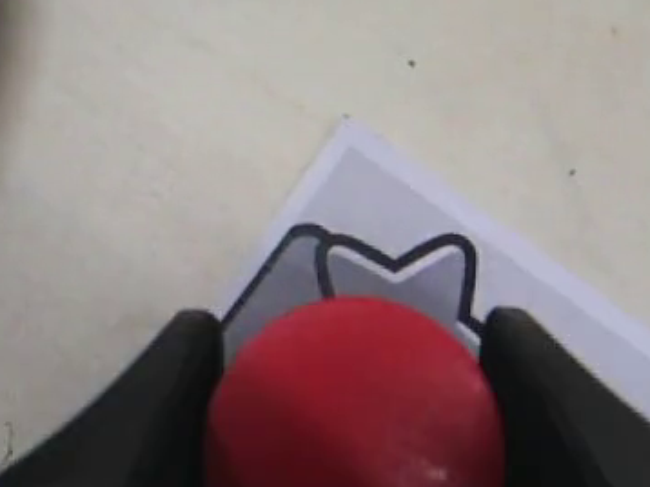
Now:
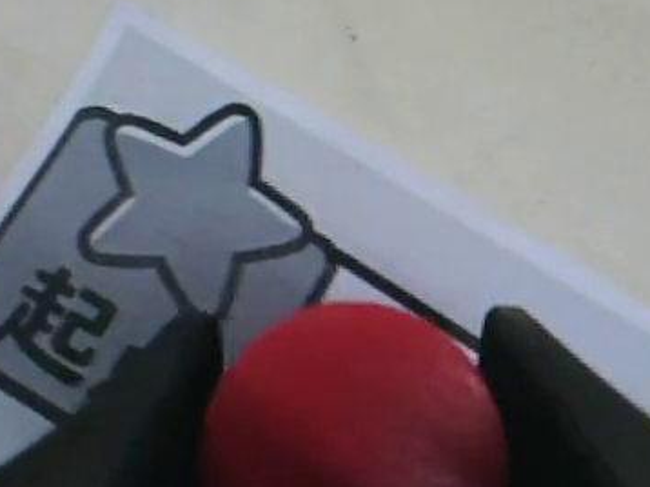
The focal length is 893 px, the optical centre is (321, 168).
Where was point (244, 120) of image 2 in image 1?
[459, 252]
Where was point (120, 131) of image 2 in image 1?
[332, 251]
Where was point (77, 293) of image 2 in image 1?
hidden
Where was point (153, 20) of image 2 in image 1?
[371, 140]
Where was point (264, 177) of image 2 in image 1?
[473, 311]
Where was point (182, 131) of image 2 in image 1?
[394, 257]
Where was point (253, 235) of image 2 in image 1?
hidden
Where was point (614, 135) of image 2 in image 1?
out of view
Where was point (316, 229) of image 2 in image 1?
hidden
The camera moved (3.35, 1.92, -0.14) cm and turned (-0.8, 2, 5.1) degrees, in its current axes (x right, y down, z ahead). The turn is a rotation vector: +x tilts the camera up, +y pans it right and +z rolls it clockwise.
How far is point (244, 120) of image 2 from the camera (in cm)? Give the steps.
Same point in image 1: (459, 252)
Lens distortion: small
Corrected for the turn = (459, 252) rotated by (0.8, -2, -5.1) degrees = (433, 228)
Disparity in x = 433 - 244 = 189 px
Pixels from centre = 433 - 321 = 112 px
Depth = (focal length · move right - pixels from centre · move ahead) / disparity = (893 · 3.35 - 112 · (-0.14)) / 189 = (2991.55 - (-15.68)) / 189 = 3007.23 / 189 = 15.9 cm
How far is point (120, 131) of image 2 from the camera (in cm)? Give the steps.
Same point in image 1: (332, 251)
Lens distortion: small
Corrected for the turn = (332, 251) rotated by (0.8, -2, -5.1) degrees = (308, 239)
Disparity in x = 308 - 120 = 188 px
Pixels from centre = 308 - 321 = -13 px
Depth = (focal length · move right - pixels from centre · move ahead) / disparity = (893 · 3.35 - (-13) · (-0.14)) / 188 = (2991.55 - 1.82) / 188 = 2989.73 / 188 = 15.9 cm
